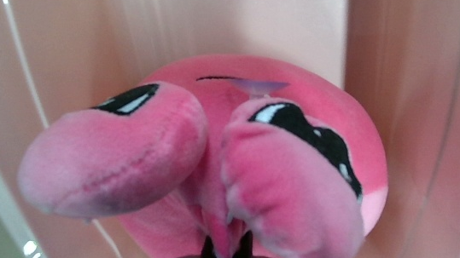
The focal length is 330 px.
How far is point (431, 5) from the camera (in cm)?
20.5
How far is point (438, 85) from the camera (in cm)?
19.8
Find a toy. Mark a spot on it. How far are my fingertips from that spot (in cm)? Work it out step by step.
Where the fingertips would meet: at (233, 244), depth ≈ 16.4 cm
Toy: at (189, 157), depth ≈ 10.7 cm
Forward = object depth - fingertip depth = 10.7 - 16.4 = -5.7 cm
Right of the fingertips ≈ -1.1 cm
Down from the fingertips ≈ -4.9 cm
Total distance = sqrt(forward^2 + right^2 + down^2) = sqrt((-5.7)^2 + (-1.1)^2 + (-4.9)^2) = 7.6 cm
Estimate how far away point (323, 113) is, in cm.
15.0
